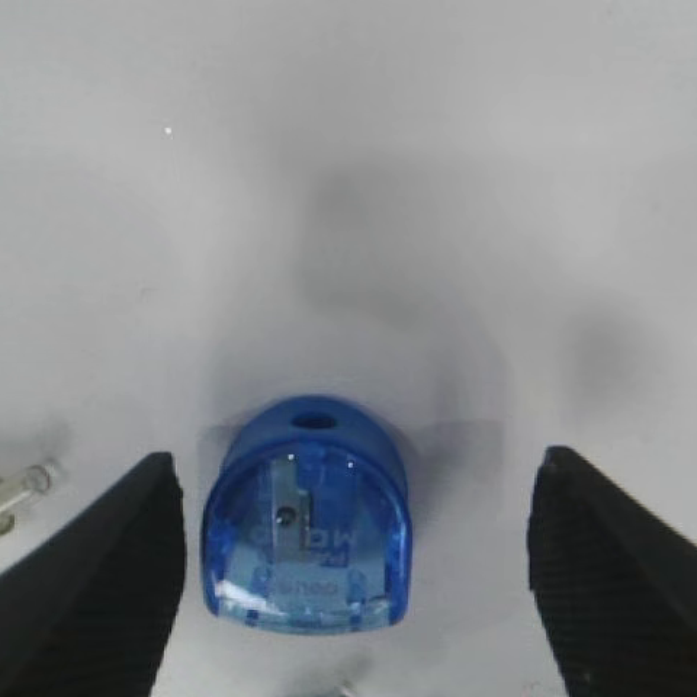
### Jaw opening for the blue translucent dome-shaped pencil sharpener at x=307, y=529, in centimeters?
3.4

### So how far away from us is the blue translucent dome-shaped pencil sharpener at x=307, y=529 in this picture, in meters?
0.120

